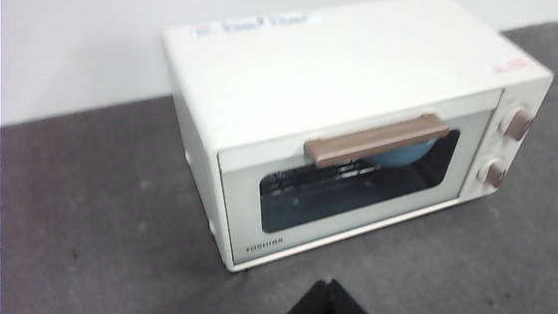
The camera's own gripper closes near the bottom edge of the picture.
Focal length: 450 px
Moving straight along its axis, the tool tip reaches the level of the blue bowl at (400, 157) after 35.8 cm.
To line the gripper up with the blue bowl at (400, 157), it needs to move 7.7 cm right.
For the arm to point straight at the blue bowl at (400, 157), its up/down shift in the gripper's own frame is 5.0 cm down.
